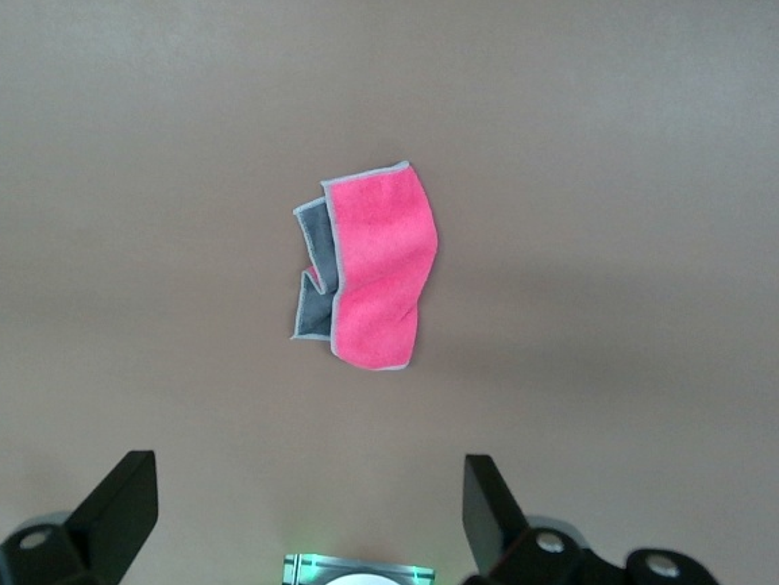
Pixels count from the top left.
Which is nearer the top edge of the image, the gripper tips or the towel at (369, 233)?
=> the towel at (369, 233)
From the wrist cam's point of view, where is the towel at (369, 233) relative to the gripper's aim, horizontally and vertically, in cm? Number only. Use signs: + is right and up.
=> +3.4, +5.9
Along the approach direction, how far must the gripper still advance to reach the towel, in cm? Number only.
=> 39.1
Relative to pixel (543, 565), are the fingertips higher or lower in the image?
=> higher
